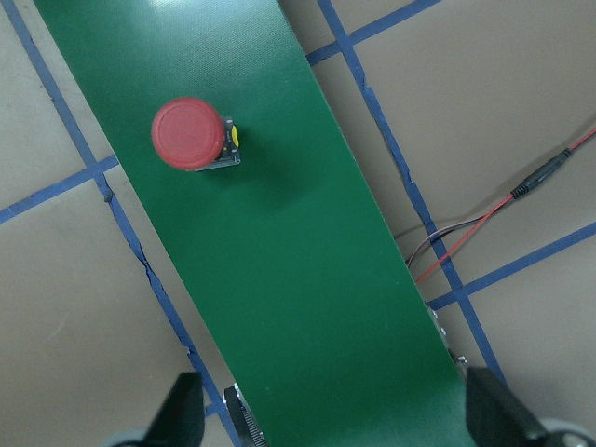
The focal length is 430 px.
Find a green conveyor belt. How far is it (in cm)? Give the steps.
Position in the image: (277, 241)
Edge pixels: (175, 264), (357, 167)
Apparent span = sqrt((357 - 175)**2 + (264 - 167)**2) = 206 px
Actual span ~ 14.5 cm
Distance = focal length * actual span / apparent span = 430 * 14.5 / 206 = 30.3 cm
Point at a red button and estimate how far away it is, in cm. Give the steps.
Position in the image: (187, 129)
Edge pixels: (152, 133), (223, 133)
Apparent span = 223 - 152 = 71 px
Actual span ~ 3.7 cm
Distance = focal length * actual span / apparent span = 430 * 3.7 / 71 = 22.4 cm
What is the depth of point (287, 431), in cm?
32.1
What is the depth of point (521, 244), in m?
0.37
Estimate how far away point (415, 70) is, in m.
0.36
